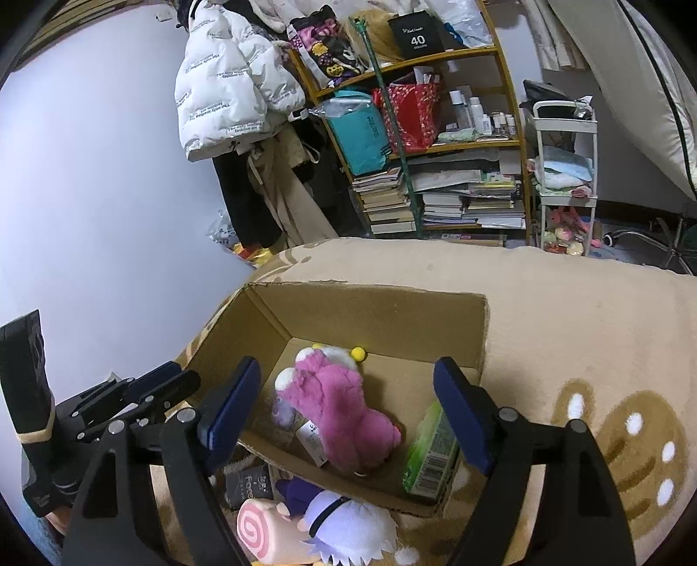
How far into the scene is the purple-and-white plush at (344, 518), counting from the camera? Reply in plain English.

As far as I can tell, the purple-and-white plush at (344, 518) is 13.6 centimeters from the camera.

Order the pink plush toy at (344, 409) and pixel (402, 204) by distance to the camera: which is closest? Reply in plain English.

Depth-wise, of the pink plush toy at (344, 409) and pixel (402, 204), the nearer is the pink plush toy at (344, 409).

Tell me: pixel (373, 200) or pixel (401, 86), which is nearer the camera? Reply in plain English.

In this photo, of pixel (373, 200) and pixel (401, 86), the one closer to the camera is pixel (401, 86).

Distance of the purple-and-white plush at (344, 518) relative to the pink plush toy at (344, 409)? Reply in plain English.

Between the pink plush toy at (344, 409) and the purple-and-white plush at (344, 518), the distance is 8.6 centimeters.

